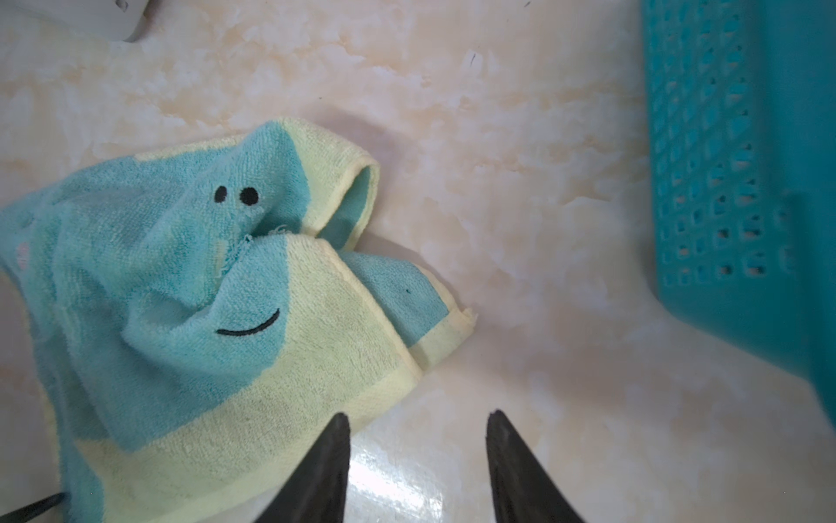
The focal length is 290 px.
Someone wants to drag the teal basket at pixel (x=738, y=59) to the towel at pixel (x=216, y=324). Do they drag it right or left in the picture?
left
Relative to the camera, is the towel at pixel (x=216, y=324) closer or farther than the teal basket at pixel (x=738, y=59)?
farther
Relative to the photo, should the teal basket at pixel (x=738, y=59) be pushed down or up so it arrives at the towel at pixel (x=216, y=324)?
down
